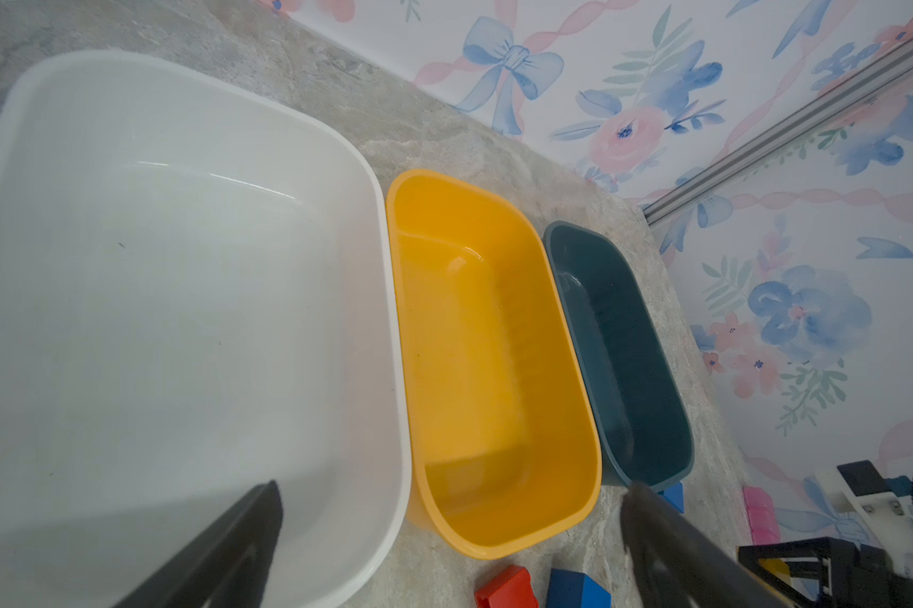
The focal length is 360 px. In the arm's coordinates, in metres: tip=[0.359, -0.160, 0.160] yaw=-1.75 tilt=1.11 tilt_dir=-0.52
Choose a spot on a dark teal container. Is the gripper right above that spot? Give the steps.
Dark teal container: at (644, 430)
Spot straight below the gripper: (301, 517)
Error right in the picture ≈ 0.350 m
Error up in the picture ≈ 0.079 m
Picture right, in the arm's axes = (cos(yaw), sin(yaw)) = (cos(-1.75), sin(-1.75)) = (-0.178, -0.984)
Picture up, in the arm's axes = (-sin(yaw), cos(yaw)) = (0.984, -0.178)
Move = error right * picture right + error up * picture up = 0.350 * (-0.178, -0.984) + 0.079 * (0.984, -0.178) = (0.015, -0.358) m
Goal = tip + move = (0.359, -0.160) + (0.015, -0.358) = (0.374, -0.518) m
Distance to move = sqrt(0.015^2 + (-0.358)^2) = 0.358 m
Lined up (within 0.02 m)? 0.358 >= 0.02, so no
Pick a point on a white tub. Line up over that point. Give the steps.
White tub: at (177, 361)
Spot straight below the gripper: (301, 517)
Error right in the picture ≈ -0.079 m
Error up in the picture ≈ 0.067 m
Picture right, in the arm's axes = (cos(yaw), sin(yaw)) = (cos(-1.75), sin(-1.75)) = (-0.178, -0.984)
Picture up, in the arm's axes = (-sin(yaw), cos(yaw)) = (0.984, -0.178)
Move = error right * picture right + error up * picture up = -0.079 * (-0.178, -0.984) + 0.067 * (0.984, -0.178) = (0.080, 0.066) m
Goal = tip + move = (0.359, -0.160) + (0.080, 0.066) = (0.439, -0.094) m
Distance to move = sqrt(0.080^2 + 0.066^2) = 0.104 m
Lined up to begin with (within 0.02 m)? 0.104 >= 0.02, so no
